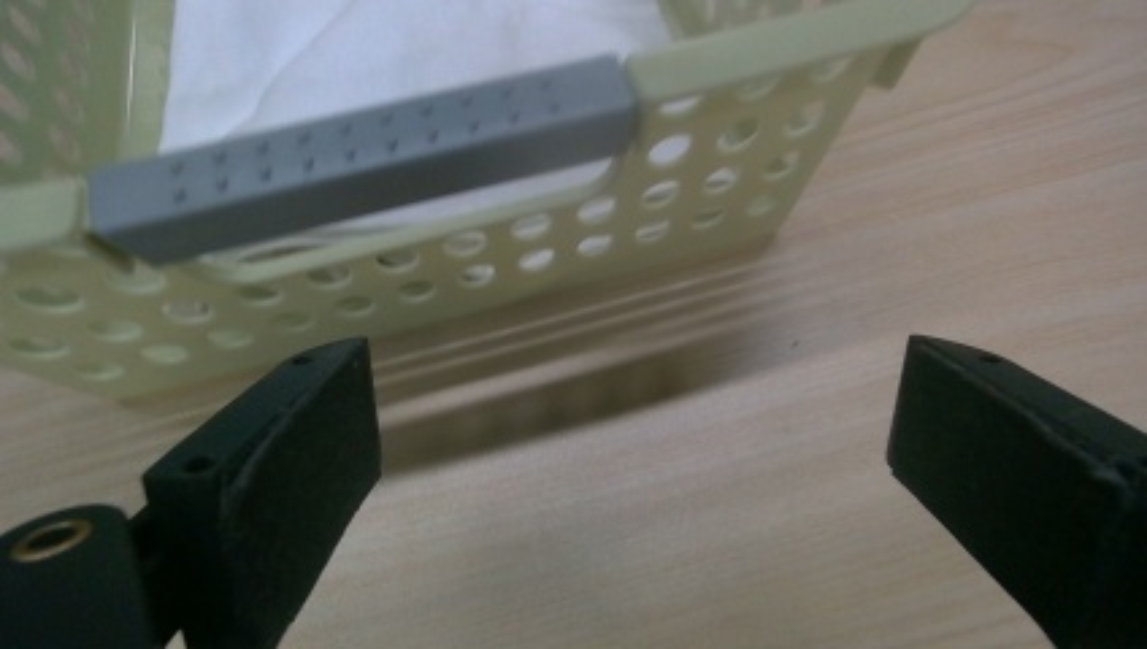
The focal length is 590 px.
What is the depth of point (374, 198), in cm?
9.0
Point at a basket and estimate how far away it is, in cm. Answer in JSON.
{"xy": [136, 315], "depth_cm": 12.0}
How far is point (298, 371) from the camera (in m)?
0.080
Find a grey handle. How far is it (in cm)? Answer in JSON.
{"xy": [236, 193], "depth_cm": 8.4}
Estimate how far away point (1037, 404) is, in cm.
7.1
